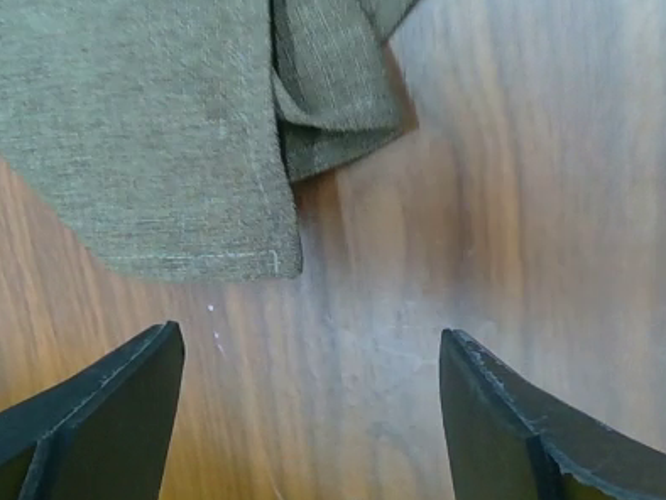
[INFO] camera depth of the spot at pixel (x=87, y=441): 0.094 m
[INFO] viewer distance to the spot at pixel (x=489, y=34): 0.182 m
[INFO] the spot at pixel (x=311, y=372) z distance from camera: 0.224 m
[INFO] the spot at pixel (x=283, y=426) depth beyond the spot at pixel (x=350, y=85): 0.042 m
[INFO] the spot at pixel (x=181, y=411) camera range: 0.243 m
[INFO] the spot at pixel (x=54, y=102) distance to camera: 0.203 m
